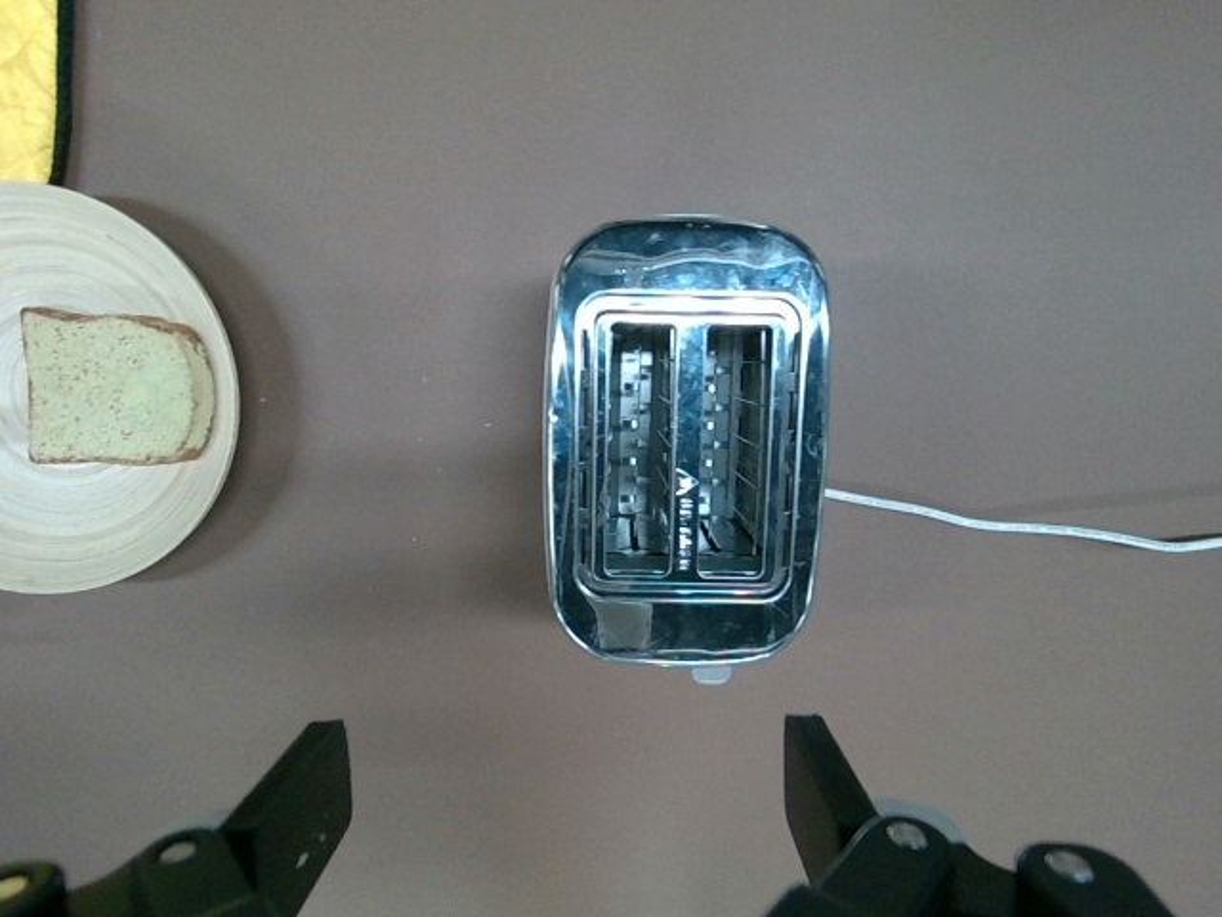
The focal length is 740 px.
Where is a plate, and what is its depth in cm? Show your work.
Location: (83, 526)
Opposite edges: (119, 213), (119, 579)
Size in the image = 579 - 213 = 366 px
Physical size ≈ 27.3 cm
Distance = focal length × physical size / size in the image = 740 × 27.3 / 366 = 55.2 cm
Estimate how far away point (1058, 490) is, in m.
0.582
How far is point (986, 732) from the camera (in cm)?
60.9
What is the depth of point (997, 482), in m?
0.581
